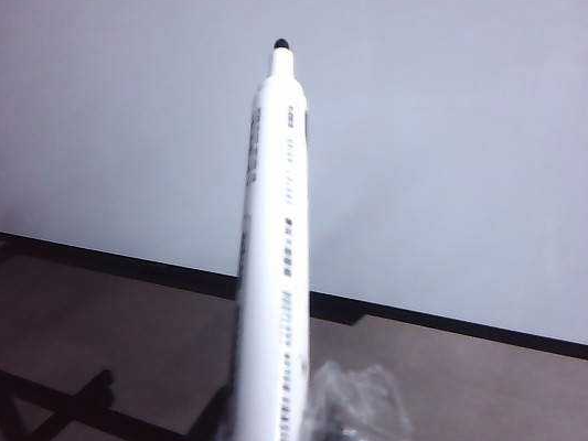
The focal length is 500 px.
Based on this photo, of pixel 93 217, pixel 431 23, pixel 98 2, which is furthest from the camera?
pixel 93 217

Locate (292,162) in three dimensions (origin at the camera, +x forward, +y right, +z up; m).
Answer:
(0.121, 0.000, 0.014)

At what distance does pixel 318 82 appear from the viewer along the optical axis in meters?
0.454

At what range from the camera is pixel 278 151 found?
0.122 m

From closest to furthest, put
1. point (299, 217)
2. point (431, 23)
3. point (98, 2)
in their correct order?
point (299, 217), point (431, 23), point (98, 2)

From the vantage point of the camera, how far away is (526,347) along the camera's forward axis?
487mm

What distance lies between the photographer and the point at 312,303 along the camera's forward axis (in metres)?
0.584

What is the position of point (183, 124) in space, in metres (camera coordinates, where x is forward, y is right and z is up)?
(0.554, -0.121, 0.106)

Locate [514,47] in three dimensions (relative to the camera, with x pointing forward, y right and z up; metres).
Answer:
(0.366, 0.166, 0.130)

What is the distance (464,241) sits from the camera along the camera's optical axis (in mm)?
462

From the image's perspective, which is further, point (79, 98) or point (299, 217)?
point (79, 98)

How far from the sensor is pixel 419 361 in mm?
548

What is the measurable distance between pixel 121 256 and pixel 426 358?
43.3 cm

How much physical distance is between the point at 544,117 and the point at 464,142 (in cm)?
6.4

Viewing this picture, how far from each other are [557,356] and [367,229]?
0.711ft

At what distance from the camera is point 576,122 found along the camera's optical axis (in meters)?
0.370

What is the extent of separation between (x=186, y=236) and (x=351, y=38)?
1.095ft

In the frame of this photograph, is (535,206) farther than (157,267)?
No

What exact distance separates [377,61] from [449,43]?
61 millimetres

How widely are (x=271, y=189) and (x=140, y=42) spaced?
0.474 metres

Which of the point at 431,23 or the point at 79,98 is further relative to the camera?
the point at 79,98

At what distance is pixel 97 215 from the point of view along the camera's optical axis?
702 mm

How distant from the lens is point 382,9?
1.305ft
